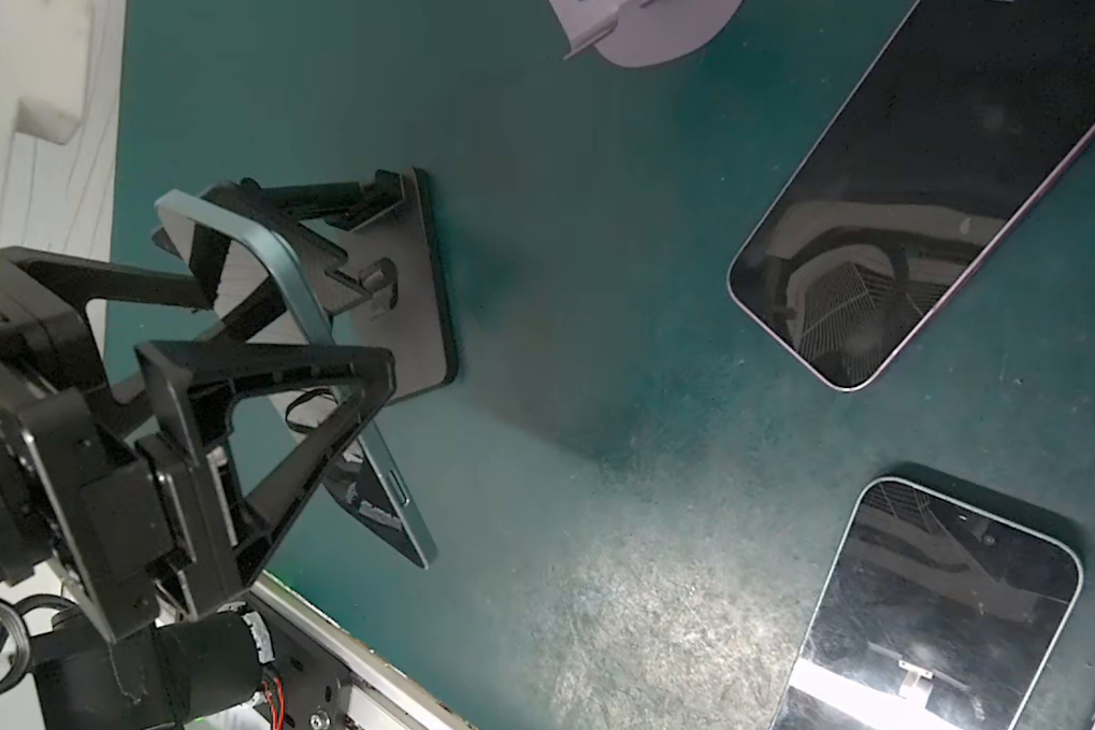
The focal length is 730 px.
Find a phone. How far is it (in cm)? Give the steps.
Location: (1052, 10)
Opposite edges: (875, 63), (1039, 195)
Span in pixels = sqrt((1039 - 875)**2 + (195 - 63)**2) = 211 px
Real span ~ 7.1 cm
Depth = focal length * real span / span in pixels = 730 * 7.1 / 211 = 24.6 cm
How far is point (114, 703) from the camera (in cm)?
40.0
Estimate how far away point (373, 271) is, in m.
0.368
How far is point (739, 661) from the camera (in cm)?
30.9
